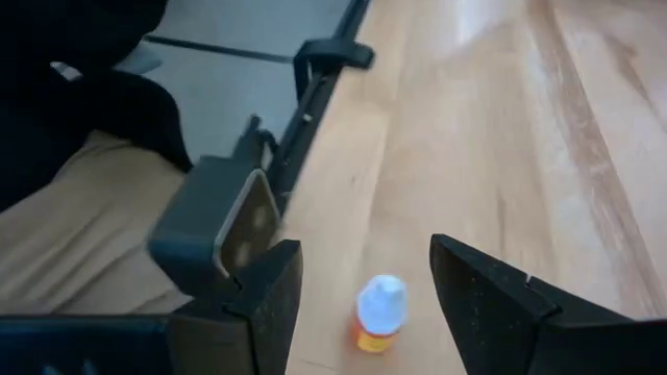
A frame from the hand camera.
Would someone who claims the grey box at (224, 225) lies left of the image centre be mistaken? no
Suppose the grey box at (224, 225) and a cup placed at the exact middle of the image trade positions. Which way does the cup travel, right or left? left
